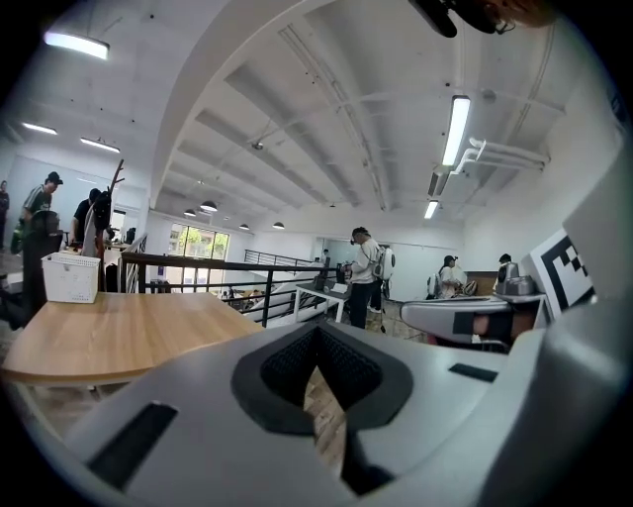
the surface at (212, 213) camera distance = 548 cm.
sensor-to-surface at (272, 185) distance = 489 cm.
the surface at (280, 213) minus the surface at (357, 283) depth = 489 cm.
